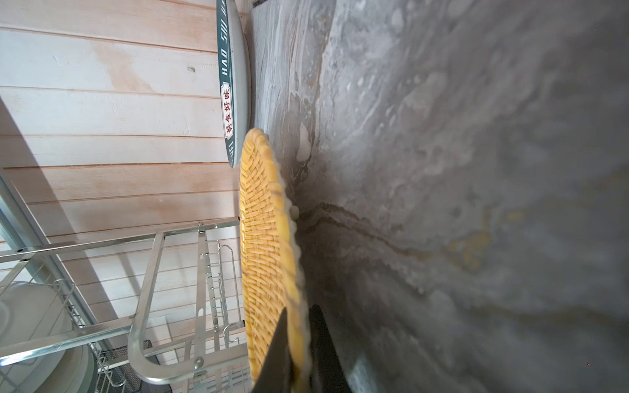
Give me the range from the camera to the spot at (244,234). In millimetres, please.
208 mm.
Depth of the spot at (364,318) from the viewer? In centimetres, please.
8 cm.
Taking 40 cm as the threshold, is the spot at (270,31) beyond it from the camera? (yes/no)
No.
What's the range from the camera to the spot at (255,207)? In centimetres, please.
17 cm.
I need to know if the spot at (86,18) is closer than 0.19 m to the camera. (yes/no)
No.
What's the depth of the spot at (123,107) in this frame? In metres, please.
0.37 m.
